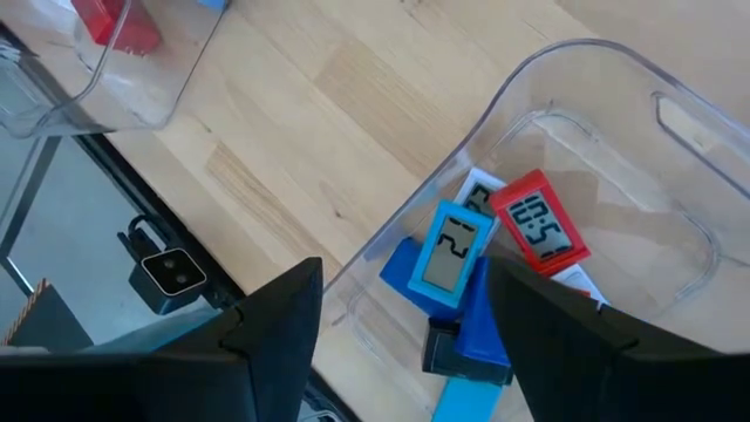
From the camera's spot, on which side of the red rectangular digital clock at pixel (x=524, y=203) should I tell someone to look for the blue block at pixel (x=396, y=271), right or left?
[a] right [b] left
b
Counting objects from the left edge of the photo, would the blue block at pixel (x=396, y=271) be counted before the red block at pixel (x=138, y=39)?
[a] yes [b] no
b
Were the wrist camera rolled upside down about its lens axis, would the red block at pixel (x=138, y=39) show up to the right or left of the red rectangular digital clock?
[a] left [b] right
b
